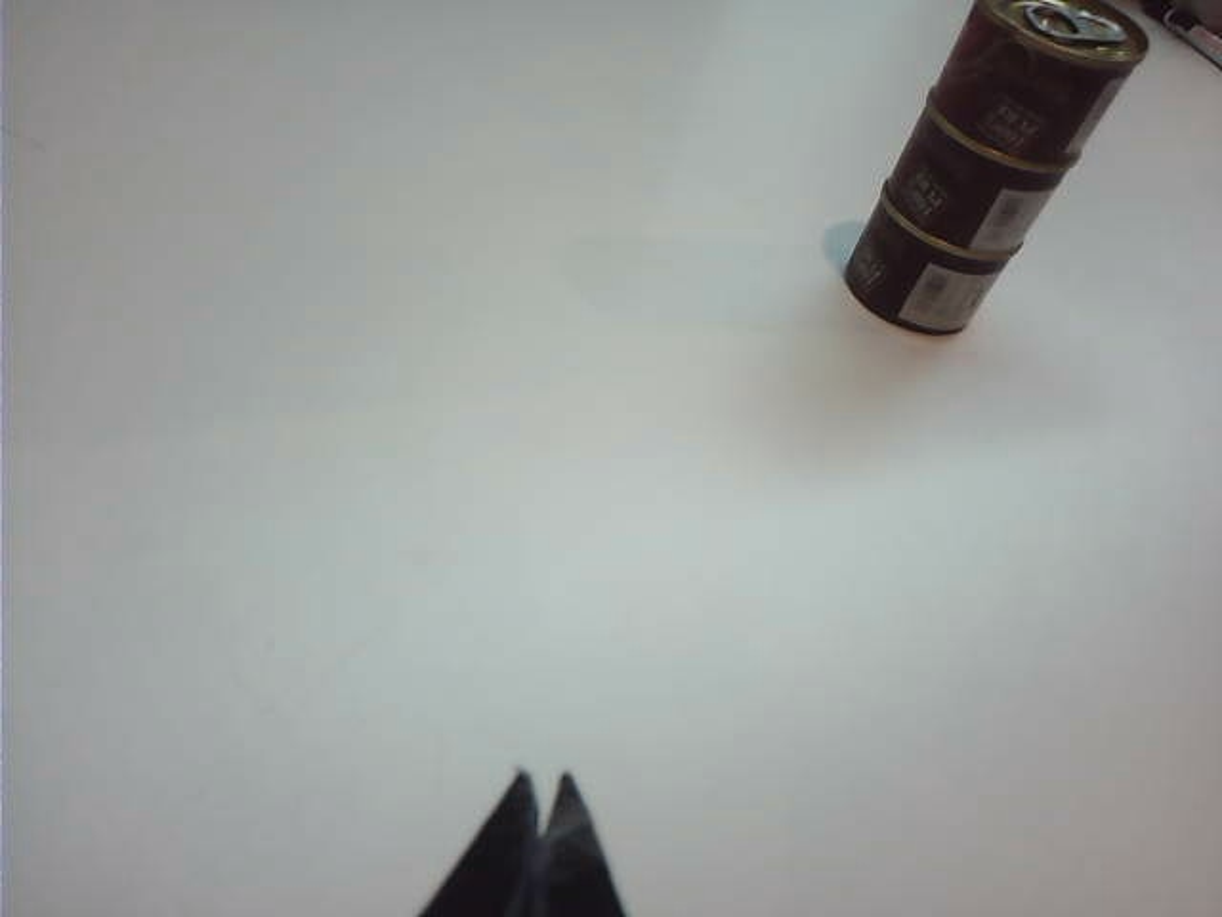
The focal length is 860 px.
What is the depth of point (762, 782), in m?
0.191
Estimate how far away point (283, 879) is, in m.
0.158
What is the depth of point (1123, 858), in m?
0.198
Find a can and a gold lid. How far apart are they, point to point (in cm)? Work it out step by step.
Can: at (919, 281), depth ≈ 31.1 cm
Gold lid: at (1089, 33), depth ≈ 26.2 cm
Gap in the image plane ≈ 7.4 cm
Depth gap = 31.1 − 26.2 = 4.9 cm
Straight-line distance = √(gap in the image plane² + depth gap²) = √(7.4² + 4.9²) = 8.9 cm
